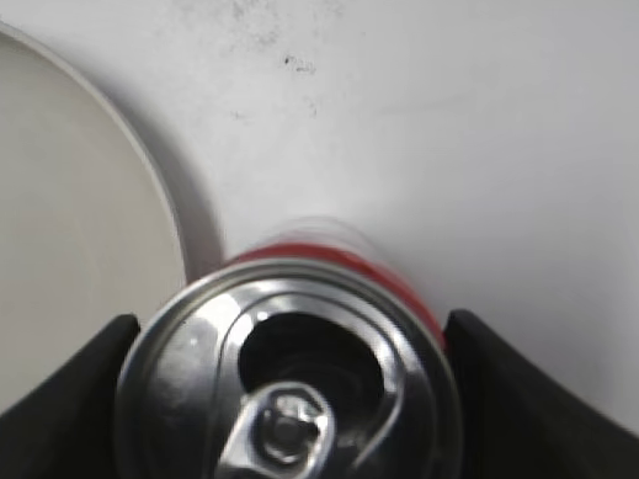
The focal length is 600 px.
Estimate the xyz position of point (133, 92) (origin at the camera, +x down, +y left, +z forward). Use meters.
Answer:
(-0.057, 0.072, 0.234)

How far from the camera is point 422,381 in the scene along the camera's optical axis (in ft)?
0.296

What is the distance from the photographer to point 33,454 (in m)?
0.073

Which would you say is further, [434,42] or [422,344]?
[434,42]

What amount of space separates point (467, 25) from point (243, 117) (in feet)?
0.295

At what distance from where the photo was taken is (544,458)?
0.076 metres

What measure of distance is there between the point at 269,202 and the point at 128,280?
0.203 ft

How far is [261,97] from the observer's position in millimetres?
232

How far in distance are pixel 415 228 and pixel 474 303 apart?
3.6 centimetres

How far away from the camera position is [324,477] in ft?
0.285

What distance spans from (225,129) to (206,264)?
53 mm

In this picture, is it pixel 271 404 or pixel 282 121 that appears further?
pixel 282 121

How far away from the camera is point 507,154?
22.8 centimetres

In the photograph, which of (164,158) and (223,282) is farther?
(164,158)

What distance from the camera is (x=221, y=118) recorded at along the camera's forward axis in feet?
0.764

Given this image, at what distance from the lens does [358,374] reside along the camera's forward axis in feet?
0.296

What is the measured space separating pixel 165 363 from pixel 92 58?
0.180 metres

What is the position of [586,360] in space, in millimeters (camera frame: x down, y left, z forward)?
(45, -100, 232)

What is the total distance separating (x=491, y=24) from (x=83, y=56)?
0.156 metres

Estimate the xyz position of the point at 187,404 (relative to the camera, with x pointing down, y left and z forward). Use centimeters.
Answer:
(2.5, 2.0, 9.1)

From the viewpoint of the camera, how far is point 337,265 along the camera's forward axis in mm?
91
